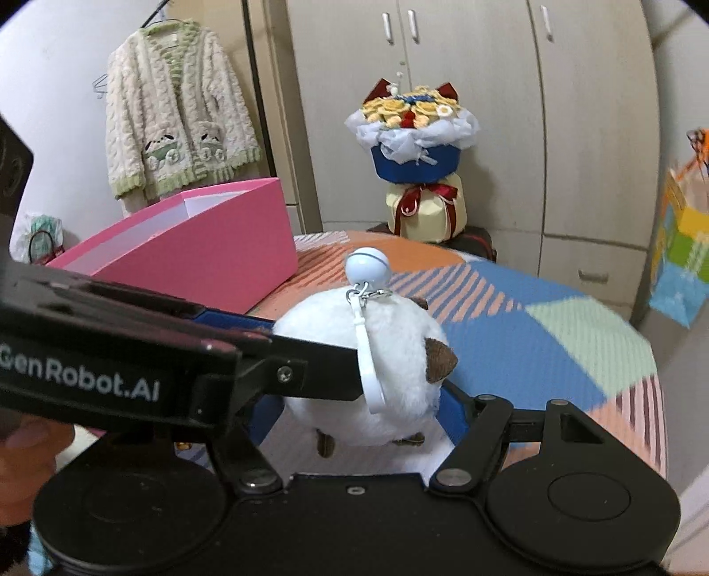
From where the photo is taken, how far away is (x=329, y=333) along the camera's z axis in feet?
0.39

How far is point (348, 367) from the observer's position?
4.02 inches

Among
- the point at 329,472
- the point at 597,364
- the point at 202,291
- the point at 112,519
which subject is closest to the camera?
the point at 112,519

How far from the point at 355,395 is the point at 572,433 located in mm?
70

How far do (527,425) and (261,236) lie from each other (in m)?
0.29

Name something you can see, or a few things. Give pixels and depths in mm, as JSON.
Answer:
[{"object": "pale bell", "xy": [367, 266], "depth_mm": 127}, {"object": "bouquet", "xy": [414, 133], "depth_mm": 561}]

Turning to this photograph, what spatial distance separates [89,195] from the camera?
1.10 m

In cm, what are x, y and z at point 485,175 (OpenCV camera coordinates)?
(34.7, -35.5, 78.1)

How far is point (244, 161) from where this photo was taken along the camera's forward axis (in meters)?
1.04

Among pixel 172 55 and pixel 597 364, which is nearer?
pixel 597 364

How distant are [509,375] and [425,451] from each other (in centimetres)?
8.4

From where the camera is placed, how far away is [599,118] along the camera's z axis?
1.795 feet

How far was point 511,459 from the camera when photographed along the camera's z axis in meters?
0.15

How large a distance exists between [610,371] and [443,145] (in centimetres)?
54.3

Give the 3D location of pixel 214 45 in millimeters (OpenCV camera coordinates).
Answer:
(-504, -948, 824)

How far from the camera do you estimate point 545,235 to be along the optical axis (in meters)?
0.79

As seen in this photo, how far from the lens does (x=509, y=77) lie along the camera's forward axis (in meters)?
0.60
